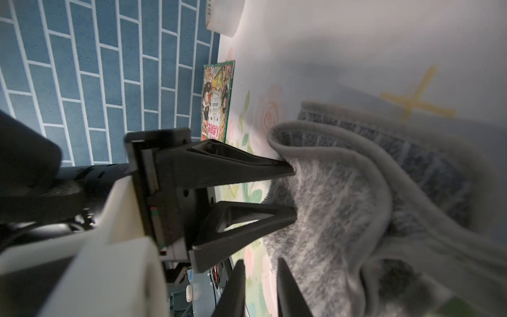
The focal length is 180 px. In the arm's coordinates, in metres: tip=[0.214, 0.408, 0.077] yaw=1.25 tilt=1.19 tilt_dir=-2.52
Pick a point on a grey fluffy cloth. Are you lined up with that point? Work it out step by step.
Grey fluffy cloth: pixel (389, 190)
Going straight down, the gripper lands at: (318, 252)
Offset right in the picture ≈ 0.043 m
Offset up in the picture ≈ 0.039 m
Picture right, in the arm's axes = (cos(yaw), sin(yaw)) = (cos(1.25), sin(1.25)) = (0.315, 0.949)
Picture up, in the arm's axes = (-sin(yaw), cos(yaw)) = (-0.949, 0.315)
Move = offset right × picture right + offset up × picture up = 0.043 × (0.315, 0.949) + 0.039 × (-0.949, 0.315) = (-0.023, 0.053) m
New position = tip + move = (0.214, 0.408) + (-0.023, 0.053) = (0.191, 0.461) m
Length of the move = √((-0.023)² + 0.053²) = 0.058 m
Lined up (within 0.02 m)? 0.058 ≥ 0.02, so no
